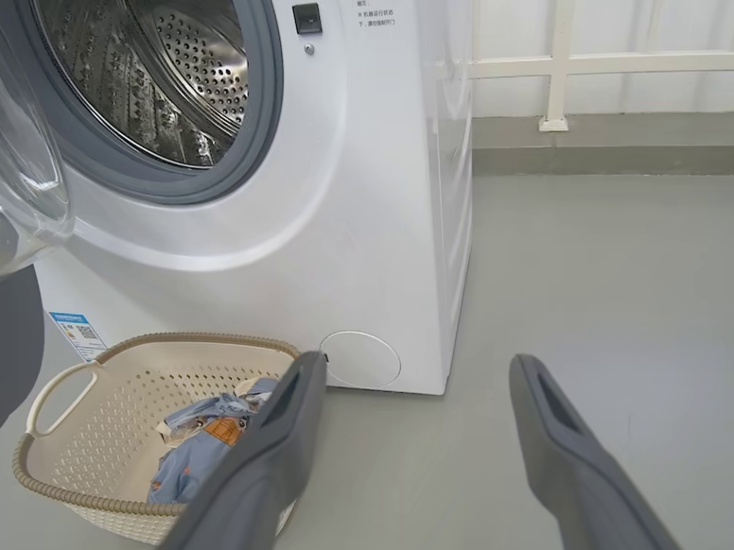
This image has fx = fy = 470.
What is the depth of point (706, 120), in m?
1.090
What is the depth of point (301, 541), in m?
0.481
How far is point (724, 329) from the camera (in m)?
0.655
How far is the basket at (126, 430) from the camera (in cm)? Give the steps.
True span ≈ 22.8 cm
Opposite edges: (70, 508), (198, 333)
Span in the image = √((198 − 70)² + (508 − 333)²) = 217 px
Distance = focal length × true span ÷ span in the image = 470 × 22.8 ÷ 217 = 49.4 cm
